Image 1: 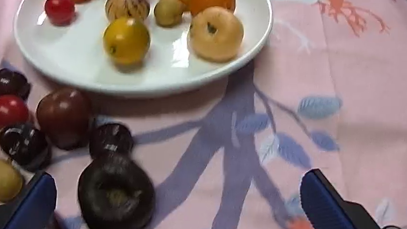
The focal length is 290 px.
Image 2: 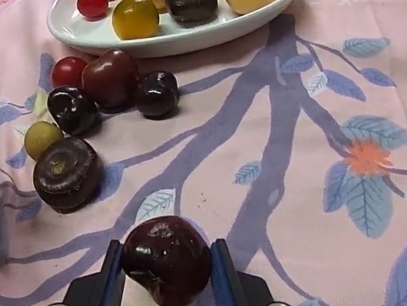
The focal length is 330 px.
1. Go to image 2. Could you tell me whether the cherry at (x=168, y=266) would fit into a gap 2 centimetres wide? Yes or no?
no
